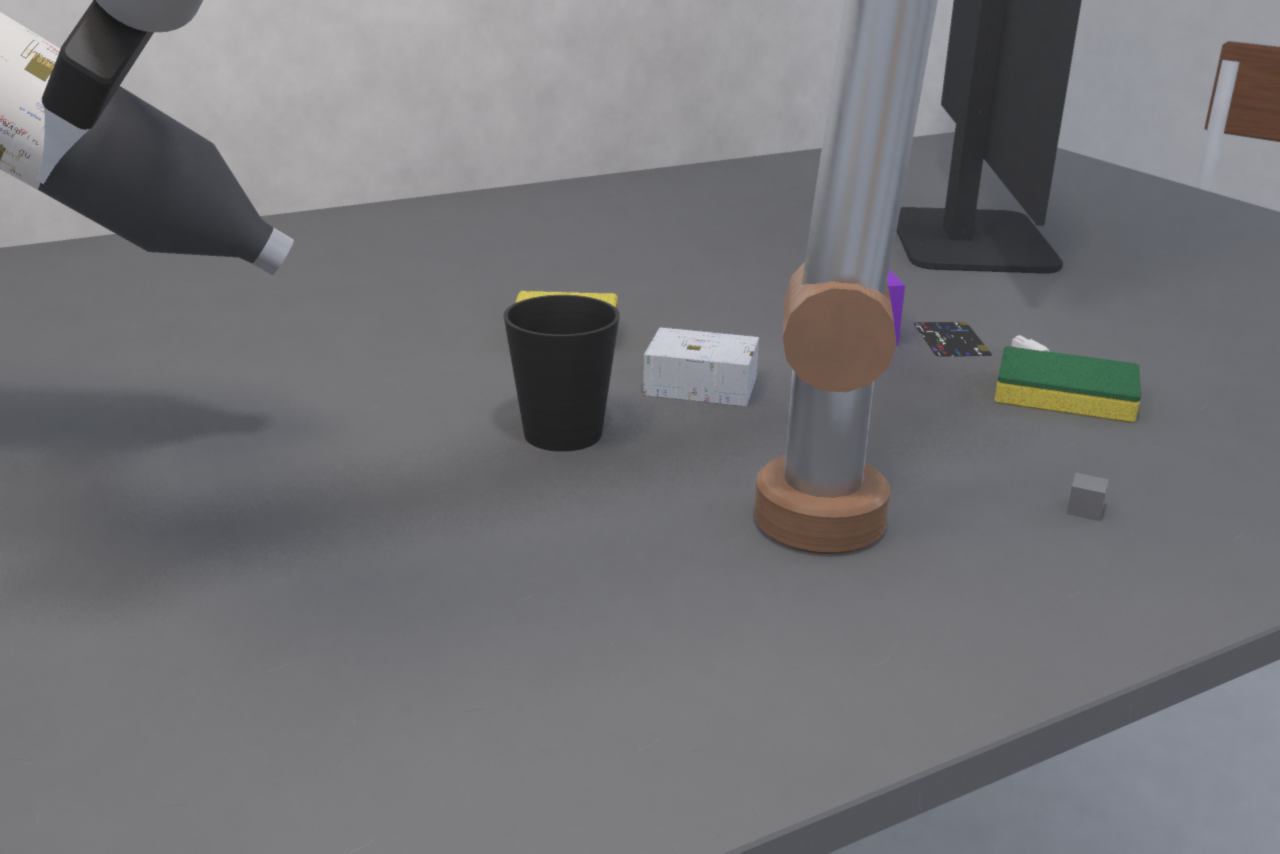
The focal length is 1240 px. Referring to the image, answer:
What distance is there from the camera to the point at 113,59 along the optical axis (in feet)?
2.143

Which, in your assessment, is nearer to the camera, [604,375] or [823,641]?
[823,641]

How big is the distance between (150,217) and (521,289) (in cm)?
51.9

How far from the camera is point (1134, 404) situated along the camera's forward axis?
1022 millimetres

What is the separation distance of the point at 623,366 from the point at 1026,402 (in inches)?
13.83

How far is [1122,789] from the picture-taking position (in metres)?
1.689

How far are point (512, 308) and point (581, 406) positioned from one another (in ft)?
0.310

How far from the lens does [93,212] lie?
2.689ft

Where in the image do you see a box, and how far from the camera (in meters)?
(701,366), 1.038 meters

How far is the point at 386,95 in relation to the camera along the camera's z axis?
5.033 ft

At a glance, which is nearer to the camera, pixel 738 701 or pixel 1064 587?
pixel 738 701

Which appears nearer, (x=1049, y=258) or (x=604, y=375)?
(x=604, y=375)

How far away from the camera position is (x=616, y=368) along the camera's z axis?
3.656 feet

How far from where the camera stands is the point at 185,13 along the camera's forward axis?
660 millimetres

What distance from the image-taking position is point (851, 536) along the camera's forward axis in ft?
2.720

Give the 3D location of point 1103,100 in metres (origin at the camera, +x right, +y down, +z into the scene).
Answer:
(1.358, -0.957, 3.629)

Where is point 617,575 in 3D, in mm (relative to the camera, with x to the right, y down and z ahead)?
(-15, 97, 809)

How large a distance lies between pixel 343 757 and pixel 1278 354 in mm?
954

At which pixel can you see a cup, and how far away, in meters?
[562, 367], 0.924 meters
